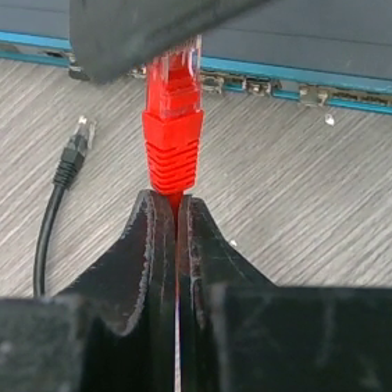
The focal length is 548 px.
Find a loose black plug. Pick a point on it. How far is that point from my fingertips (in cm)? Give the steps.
Where the fingertips would meet: pixel (175, 210), depth ≈ 14.9 cm
Loose black plug: pixel (75, 145), depth ≈ 31.1 cm
Ahead = object depth − fingertip depth = 31.1 − 14.9 = 16.2 cm
Right of the fingertips ≈ -6.0 cm
Down from the fingertips ≈ -1.7 cm
Total distance = √(ahead² + right² + down²) = √(16.2² + (-6.0)² + (-1.7)²) = 17.4 cm
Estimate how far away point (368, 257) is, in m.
0.260
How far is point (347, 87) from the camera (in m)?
0.245
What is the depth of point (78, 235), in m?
0.310
